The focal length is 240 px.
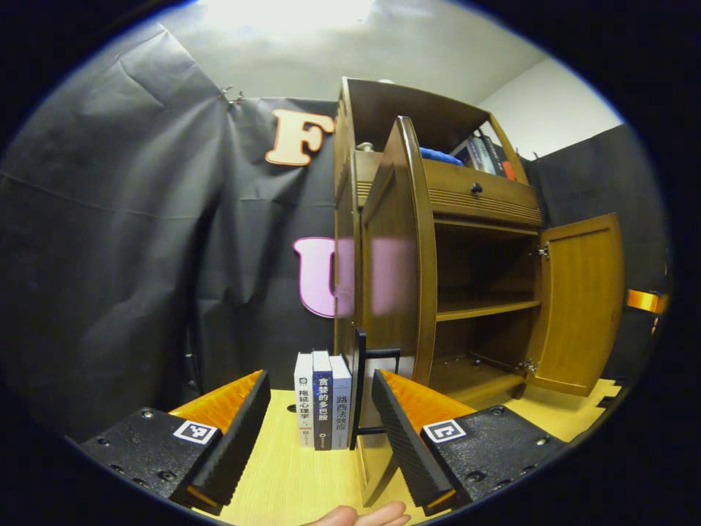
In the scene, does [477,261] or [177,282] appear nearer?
[177,282]

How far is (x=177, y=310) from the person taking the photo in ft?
1.40

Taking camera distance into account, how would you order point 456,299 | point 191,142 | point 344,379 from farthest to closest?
point 456,299 → point 191,142 → point 344,379

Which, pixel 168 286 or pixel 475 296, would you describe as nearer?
pixel 168 286

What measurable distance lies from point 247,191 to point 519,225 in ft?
2.75

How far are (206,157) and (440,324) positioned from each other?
1028 mm

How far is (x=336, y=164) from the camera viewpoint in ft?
2.23

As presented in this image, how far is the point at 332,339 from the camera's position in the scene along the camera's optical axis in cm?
78.2

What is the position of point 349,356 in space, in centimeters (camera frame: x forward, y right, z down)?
(44.3, 0.2, 21.7)

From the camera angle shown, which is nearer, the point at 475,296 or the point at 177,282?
the point at 177,282

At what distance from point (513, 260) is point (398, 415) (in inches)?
29.36

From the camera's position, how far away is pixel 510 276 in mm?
634

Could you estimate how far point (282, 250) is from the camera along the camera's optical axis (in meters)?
0.75

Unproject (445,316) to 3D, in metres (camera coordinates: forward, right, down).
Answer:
(0.443, 0.199, 0.123)

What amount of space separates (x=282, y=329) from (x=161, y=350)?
42.0cm

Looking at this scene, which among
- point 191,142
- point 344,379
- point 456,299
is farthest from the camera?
point 456,299

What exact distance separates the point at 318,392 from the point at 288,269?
47.5cm

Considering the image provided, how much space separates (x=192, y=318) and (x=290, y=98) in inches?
41.59

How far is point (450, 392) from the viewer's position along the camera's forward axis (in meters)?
0.55

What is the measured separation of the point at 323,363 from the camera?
0.44m

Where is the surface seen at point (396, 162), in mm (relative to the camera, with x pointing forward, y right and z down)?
(179, 41, -96)

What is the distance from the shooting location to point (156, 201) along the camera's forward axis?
37.6 cm

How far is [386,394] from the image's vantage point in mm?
110
